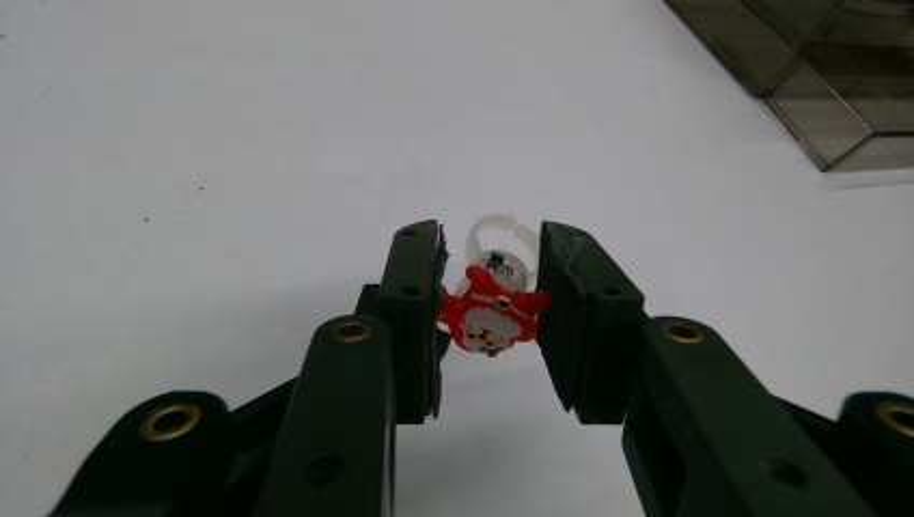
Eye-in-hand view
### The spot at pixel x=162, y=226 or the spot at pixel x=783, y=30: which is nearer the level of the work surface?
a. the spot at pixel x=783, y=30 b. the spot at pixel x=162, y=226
b

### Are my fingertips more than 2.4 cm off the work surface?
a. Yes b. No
a

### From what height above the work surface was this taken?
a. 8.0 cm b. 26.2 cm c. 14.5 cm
c

